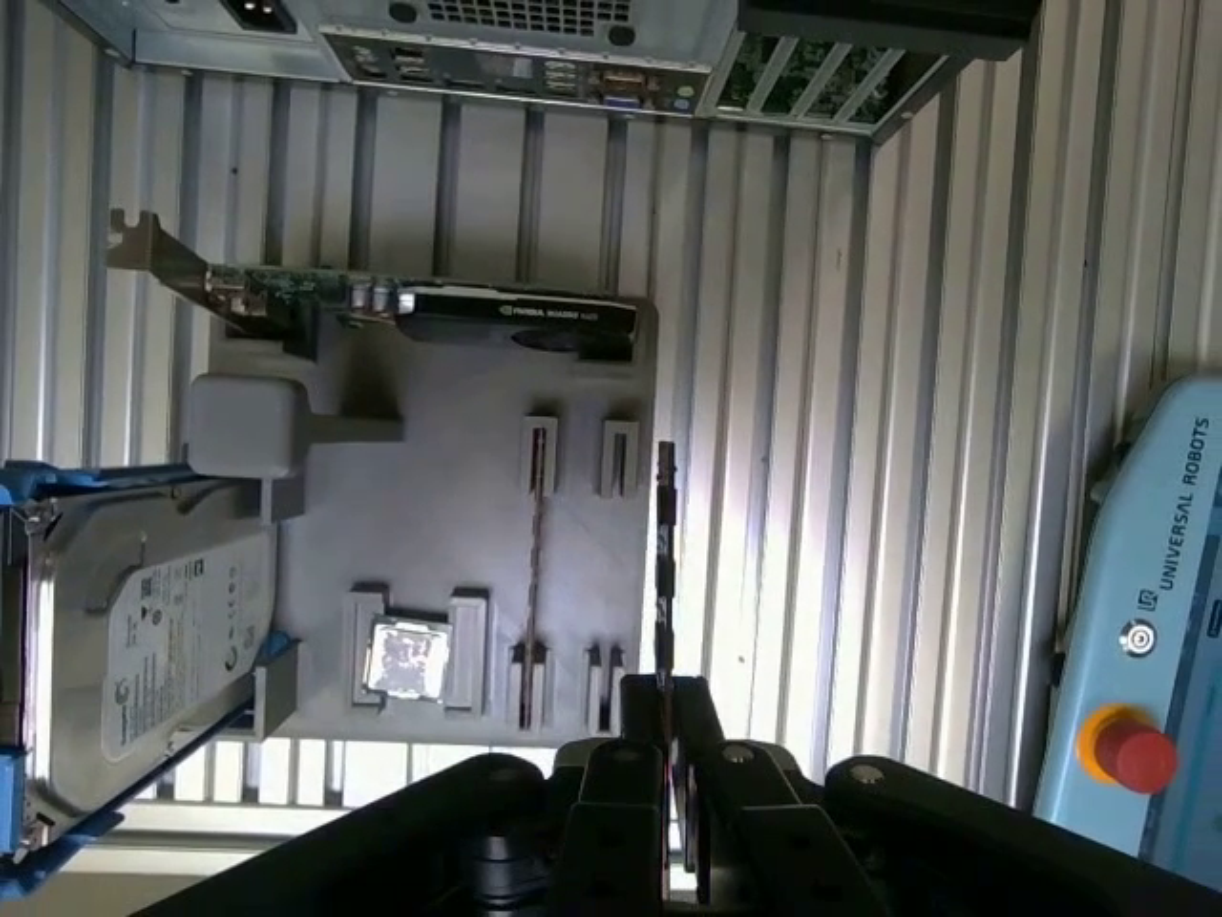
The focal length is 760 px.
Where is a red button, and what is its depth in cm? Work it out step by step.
Position in the image: (1135, 753)
Endpoints: (1118, 782), (1154, 728)
Size in pixels = √((1154 - 1118)² + (782 - 728)²) = 65 px
True size ≈ 2.8 cm
Distance = focal length · true size / size in pixels = 760 · 2.8 / 65 = 32.7 cm
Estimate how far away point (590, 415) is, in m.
0.35
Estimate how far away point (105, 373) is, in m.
0.35
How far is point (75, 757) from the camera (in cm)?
21.9
